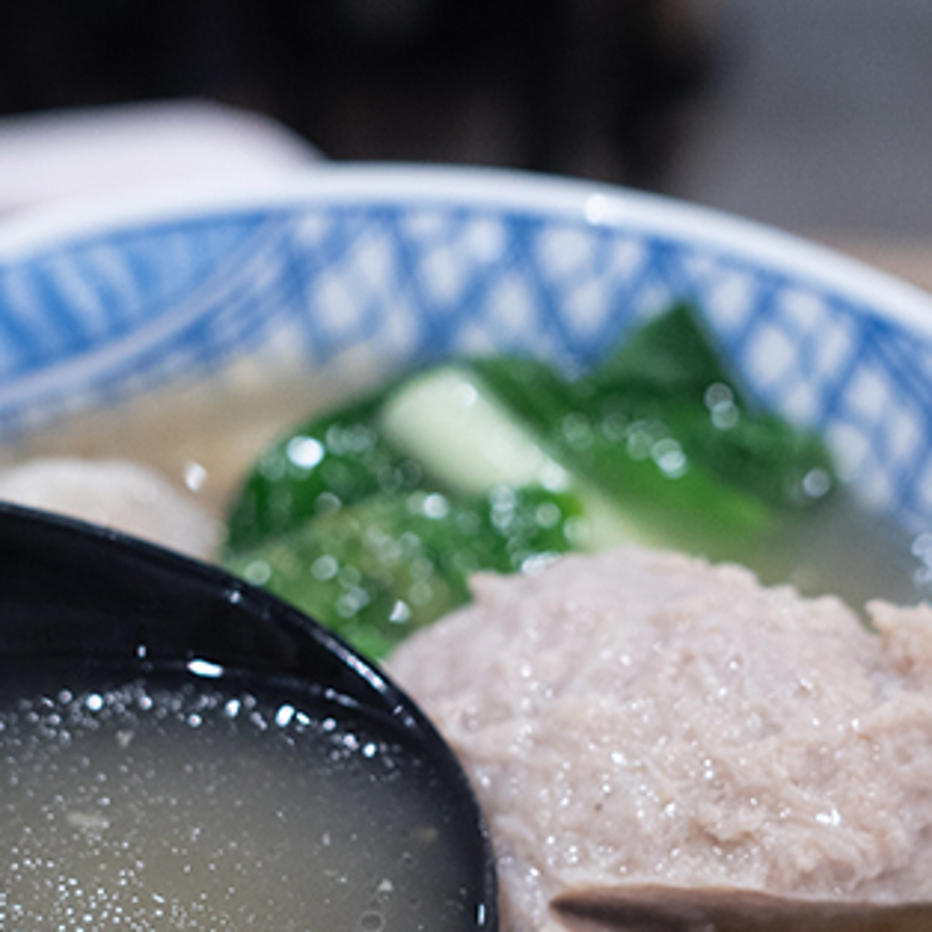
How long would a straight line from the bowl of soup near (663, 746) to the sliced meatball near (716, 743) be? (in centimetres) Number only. 0.4
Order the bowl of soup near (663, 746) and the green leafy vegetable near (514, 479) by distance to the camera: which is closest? bowl of soup
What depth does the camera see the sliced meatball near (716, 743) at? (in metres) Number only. 0.177
